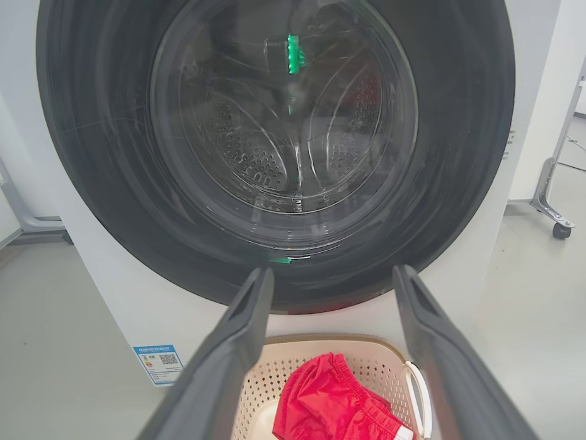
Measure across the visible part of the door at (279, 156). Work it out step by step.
True span: about 44.6 cm
Edges: (58, 156), (502, 156)
Span in pixels = 502 - 58 = 444 px
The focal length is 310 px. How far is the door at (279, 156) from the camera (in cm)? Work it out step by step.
Depth = focal length * true span / span in pixels = 310 * 44.6 / 444 = 31.1 cm
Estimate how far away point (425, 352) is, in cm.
7.6
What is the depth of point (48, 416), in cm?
50.2
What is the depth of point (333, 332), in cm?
49.6
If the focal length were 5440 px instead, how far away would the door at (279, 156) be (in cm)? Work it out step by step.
Depth = focal length * true span / span in pixels = 5440 * 44.6 / 444 = 546.5 cm
